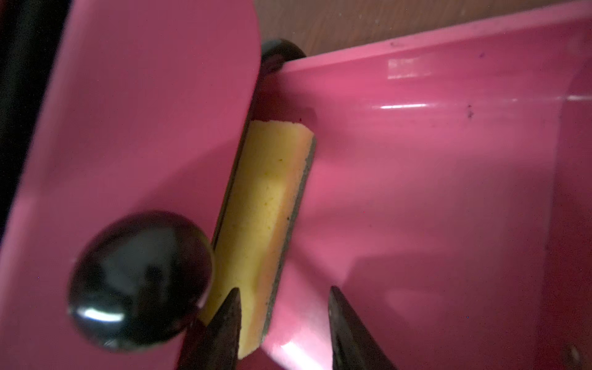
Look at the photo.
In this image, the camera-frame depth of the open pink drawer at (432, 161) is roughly 3.8 inches.
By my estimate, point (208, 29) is 2.5 inches from the camera.
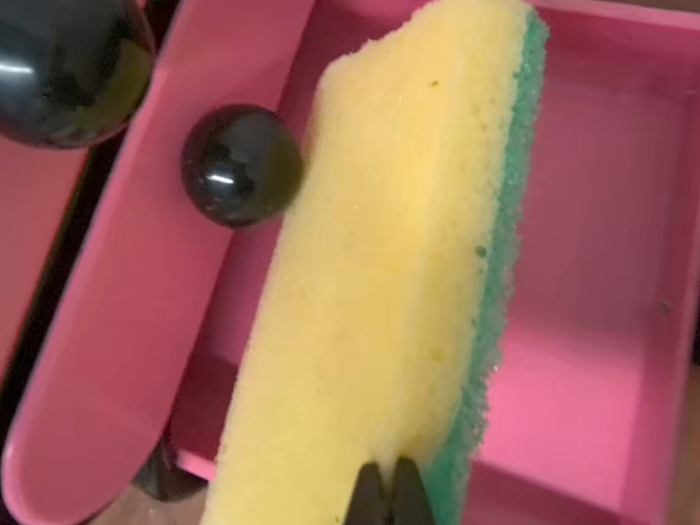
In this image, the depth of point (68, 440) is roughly 5.4 inches.
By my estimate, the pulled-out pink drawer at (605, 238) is 7.8 inches from the camera.
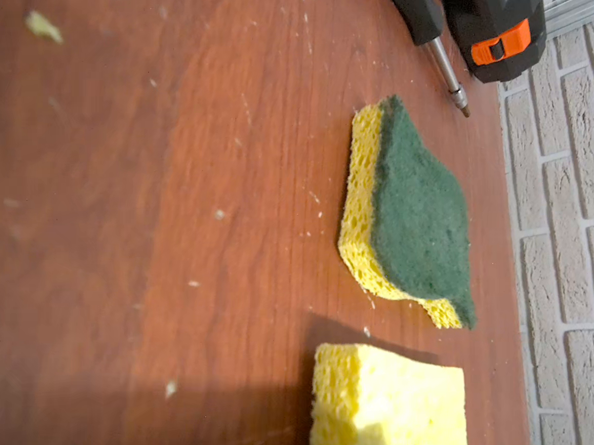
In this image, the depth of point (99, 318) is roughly 2.7 inches.
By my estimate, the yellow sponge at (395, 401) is 3.6 inches from the camera.
